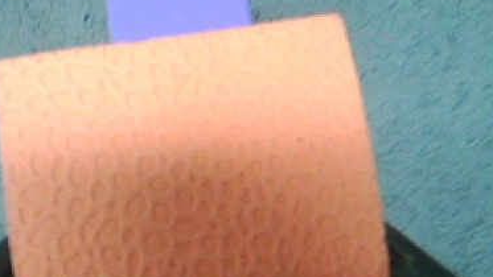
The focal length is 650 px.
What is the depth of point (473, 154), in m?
0.30
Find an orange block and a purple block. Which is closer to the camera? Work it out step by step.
Orange block: pixel (196, 210), depth: about 9.5 cm
Purple block: pixel (208, 3), depth: about 27.6 cm
Comparison: 9.5 < 27.6
Answer: orange block
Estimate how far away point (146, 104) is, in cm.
9.7
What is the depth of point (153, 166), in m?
0.10
